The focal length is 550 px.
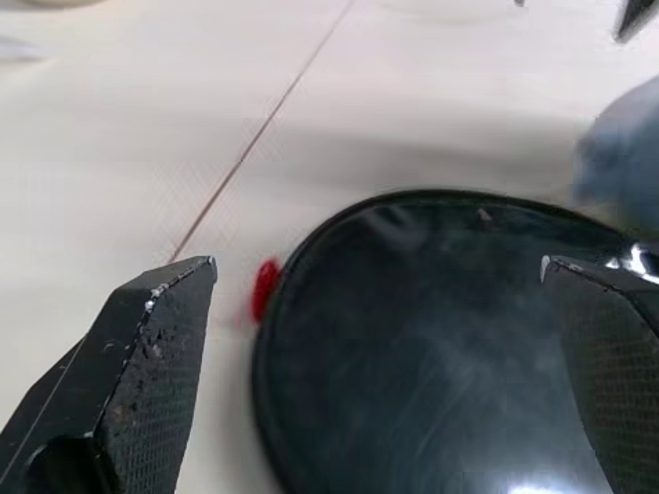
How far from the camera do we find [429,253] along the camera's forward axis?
0.24 m

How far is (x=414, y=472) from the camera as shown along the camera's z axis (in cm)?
16.8

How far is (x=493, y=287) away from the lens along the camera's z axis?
0.23 meters

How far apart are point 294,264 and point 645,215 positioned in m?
0.17

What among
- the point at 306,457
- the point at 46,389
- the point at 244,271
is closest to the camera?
the point at 46,389

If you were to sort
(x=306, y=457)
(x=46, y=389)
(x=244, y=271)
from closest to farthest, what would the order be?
(x=46, y=389) → (x=306, y=457) → (x=244, y=271)

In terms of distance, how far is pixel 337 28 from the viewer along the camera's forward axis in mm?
470

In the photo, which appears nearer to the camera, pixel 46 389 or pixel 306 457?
pixel 46 389

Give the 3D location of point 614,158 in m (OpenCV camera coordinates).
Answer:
(0.133, -0.041, 0.253)

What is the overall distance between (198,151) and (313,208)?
85 millimetres

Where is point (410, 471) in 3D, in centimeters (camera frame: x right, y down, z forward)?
(2.5, 6.9, 16.8)

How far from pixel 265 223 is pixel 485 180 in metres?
0.12

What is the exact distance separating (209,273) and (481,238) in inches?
6.86

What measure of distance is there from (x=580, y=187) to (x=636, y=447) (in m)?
0.23

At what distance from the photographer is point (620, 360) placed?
7.6 cm

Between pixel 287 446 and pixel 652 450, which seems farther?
pixel 287 446

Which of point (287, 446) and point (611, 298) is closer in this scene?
point (611, 298)

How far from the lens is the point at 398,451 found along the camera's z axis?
0.17 metres

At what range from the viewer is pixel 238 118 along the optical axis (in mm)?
344

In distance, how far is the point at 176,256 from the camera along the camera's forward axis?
0.798ft

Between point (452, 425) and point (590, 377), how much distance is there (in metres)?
0.10

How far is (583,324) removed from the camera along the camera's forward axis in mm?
87

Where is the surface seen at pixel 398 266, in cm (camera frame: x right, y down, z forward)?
(2.9, 0.8, 23.4)
